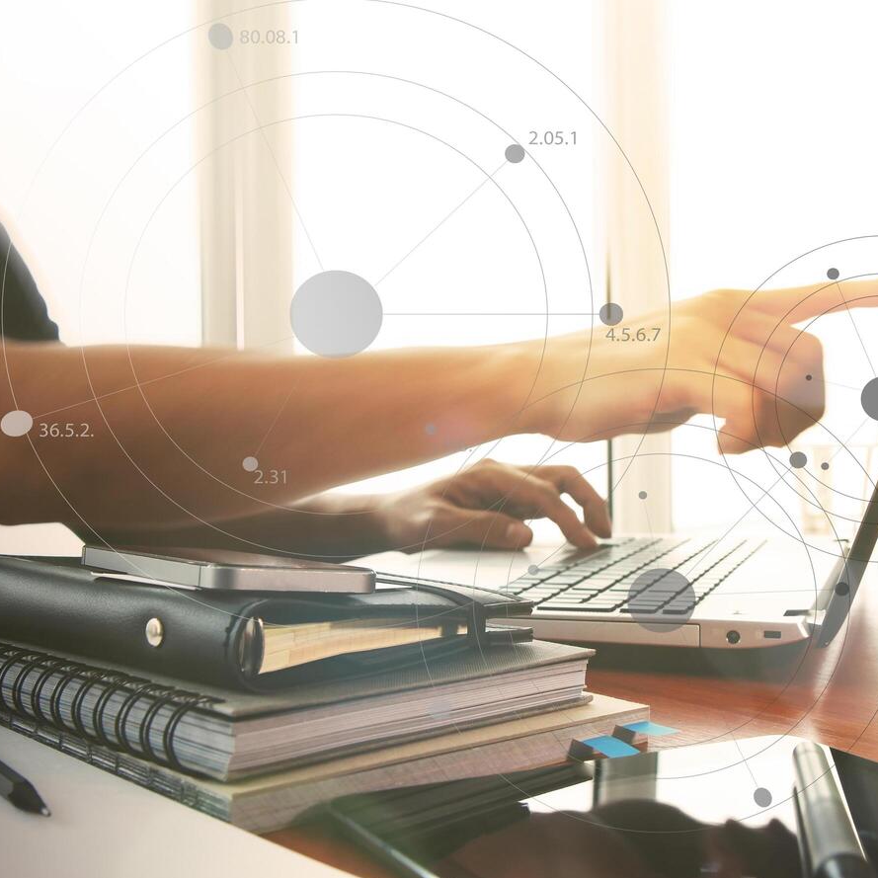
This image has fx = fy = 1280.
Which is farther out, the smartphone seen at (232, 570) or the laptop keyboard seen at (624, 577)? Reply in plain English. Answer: In this photo, of the smartphone seen at (232, 570) and the laptop keyboard seen at (624, 577), the more distant one is the laptop keyboard.
